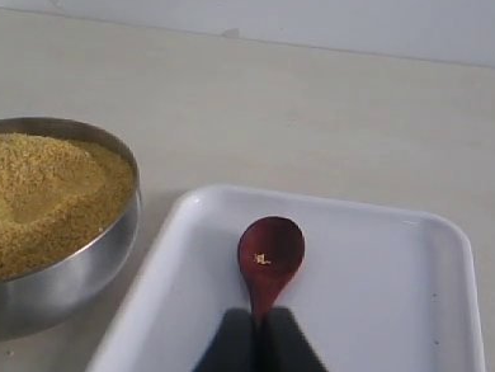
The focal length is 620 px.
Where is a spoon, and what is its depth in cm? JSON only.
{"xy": [272, 243], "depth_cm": 38.7}
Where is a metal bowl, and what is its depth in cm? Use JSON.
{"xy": [29, 302], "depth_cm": 28.8}
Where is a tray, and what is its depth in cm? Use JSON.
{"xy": [408, 357], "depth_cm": 33.8}
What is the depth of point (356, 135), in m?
0.526
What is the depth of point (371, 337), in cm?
34.9
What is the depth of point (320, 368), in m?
0.093
